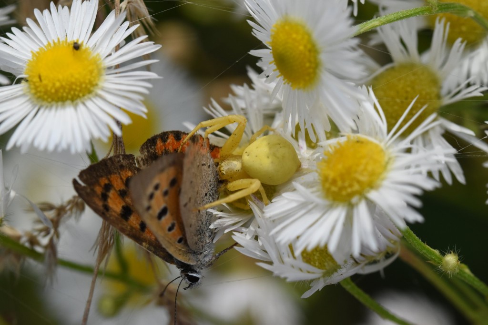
Range to the yellow crab spider at column 250, row 161?
=> About 9.0 centimetres
I'm trying to figure out if the spot at column 33, row 243 or the white daisy flower at column 356, row 186 is closer to the camera. Which?
=> The white daisy flower at column 356, row 186
Depth check: is the spot at column 328, row 62 in front of the spot at column 117, row 260 from the camera's point of view? Write 1 for yes and 0 for no.
=> 1
What's the range from the camera to the spot at column 260, row 200?
=> About 9.2 centimetres
From the white daisy flower at column 356, row 186, how far is the yellow crab spider at column 250, row 161?
=> About 1.4 centimetres
